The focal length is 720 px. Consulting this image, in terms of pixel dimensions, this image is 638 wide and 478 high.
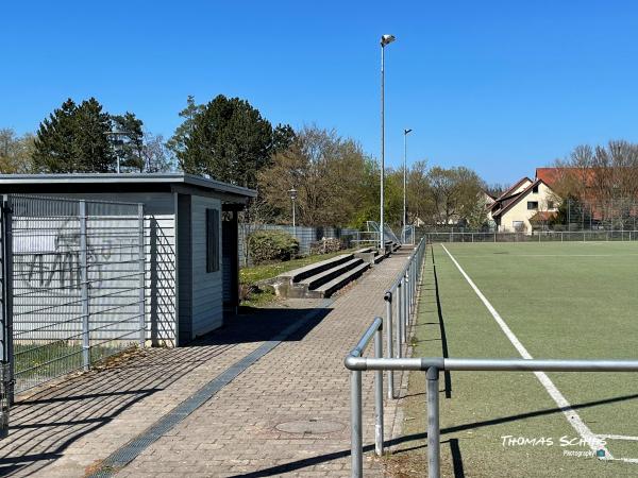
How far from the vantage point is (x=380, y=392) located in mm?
5613

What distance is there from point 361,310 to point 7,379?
33.3 feet

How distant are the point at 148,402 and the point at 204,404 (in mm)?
607

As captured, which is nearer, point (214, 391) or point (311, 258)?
point (214, 391)

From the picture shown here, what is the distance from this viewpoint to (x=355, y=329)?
42.8 feet

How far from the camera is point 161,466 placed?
5355 millimetres

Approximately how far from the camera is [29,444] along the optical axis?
19.6 ft

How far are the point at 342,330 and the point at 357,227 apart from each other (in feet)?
188

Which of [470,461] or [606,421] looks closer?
[470,461]

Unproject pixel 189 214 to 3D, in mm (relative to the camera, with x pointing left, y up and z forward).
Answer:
(2030, 393, 11359)

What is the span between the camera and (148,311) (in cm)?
1100

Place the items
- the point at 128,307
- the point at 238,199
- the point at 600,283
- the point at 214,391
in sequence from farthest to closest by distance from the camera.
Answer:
the point at 600,283
the point at 238,199
the point at 128,307
the point at 214,391

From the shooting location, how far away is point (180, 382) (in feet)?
27.6

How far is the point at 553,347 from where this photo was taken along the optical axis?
1085 cm

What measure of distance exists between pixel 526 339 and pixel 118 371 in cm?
642

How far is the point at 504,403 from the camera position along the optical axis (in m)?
7.25

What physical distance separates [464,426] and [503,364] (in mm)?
3047

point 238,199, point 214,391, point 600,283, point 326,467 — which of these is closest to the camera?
point 326,467

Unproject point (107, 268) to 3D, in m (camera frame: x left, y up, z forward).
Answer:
(3.18, -0.44, 10.89)

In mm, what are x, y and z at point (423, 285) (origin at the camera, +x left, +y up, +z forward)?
(-3303, -1459, 22797)

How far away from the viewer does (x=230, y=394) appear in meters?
7.81

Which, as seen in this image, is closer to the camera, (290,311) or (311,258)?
(290,311)

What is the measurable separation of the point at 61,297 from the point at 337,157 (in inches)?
2007
